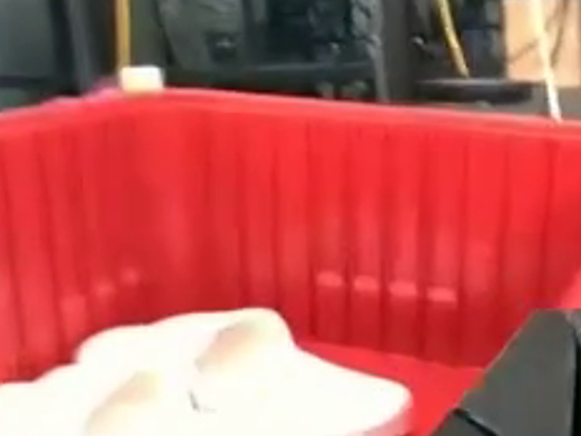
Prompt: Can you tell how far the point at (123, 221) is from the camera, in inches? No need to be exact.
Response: 27 in

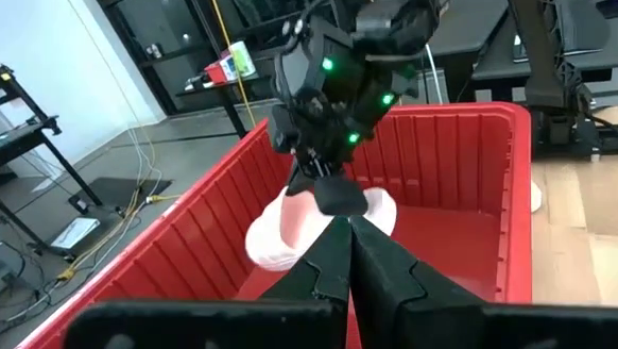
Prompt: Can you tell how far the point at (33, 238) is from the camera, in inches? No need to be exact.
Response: 120 in

